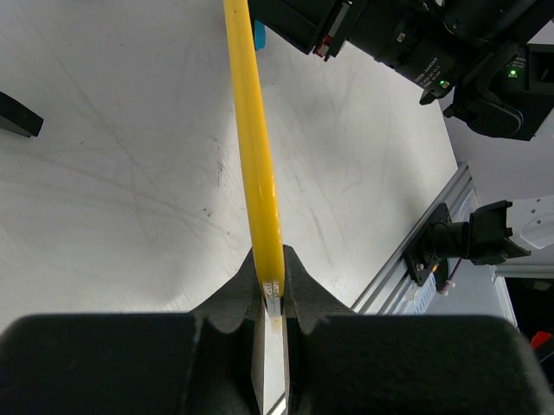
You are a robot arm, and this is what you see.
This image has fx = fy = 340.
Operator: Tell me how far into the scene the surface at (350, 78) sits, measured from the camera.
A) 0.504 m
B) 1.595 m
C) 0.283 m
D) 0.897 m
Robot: A
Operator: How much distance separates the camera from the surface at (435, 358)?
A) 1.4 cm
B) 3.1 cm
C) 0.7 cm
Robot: B
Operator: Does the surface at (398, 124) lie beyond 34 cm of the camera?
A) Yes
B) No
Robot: A
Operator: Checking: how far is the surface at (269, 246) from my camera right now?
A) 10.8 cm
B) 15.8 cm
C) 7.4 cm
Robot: C
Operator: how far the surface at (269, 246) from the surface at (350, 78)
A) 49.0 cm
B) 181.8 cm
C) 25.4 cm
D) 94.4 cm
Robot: A
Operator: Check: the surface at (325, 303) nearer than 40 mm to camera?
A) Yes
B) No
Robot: B
